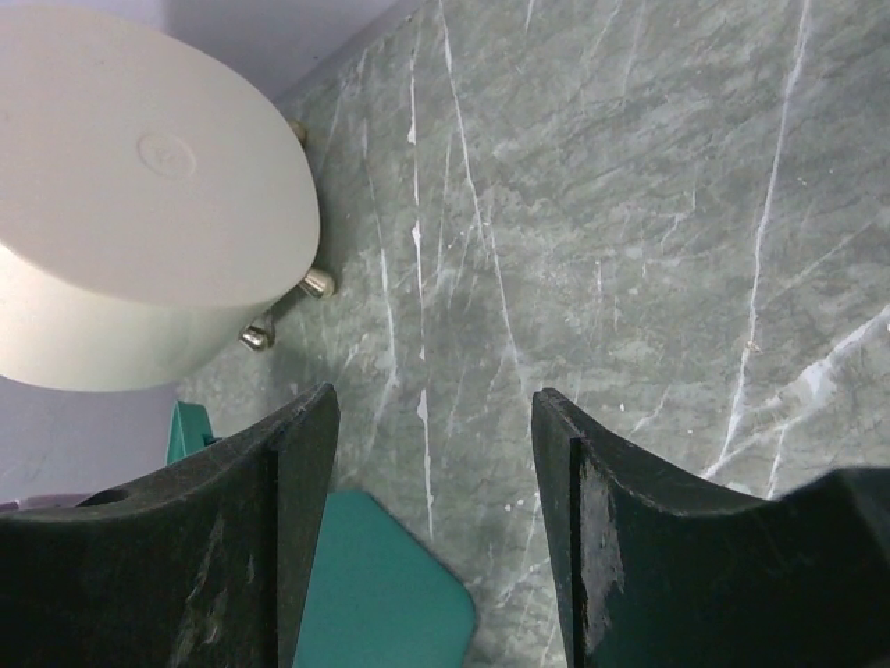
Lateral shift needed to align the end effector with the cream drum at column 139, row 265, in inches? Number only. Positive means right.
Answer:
-7.4
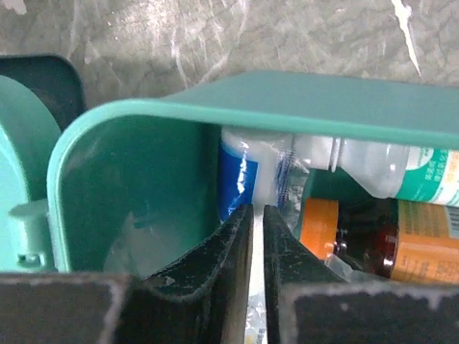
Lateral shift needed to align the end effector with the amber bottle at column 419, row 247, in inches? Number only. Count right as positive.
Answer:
+2.3
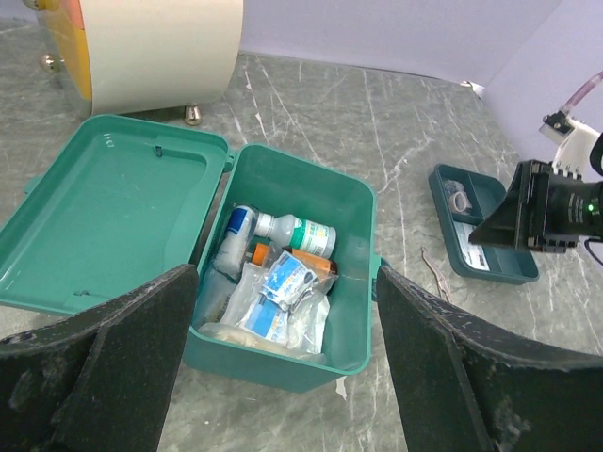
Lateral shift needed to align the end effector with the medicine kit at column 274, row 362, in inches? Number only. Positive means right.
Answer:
-0.9
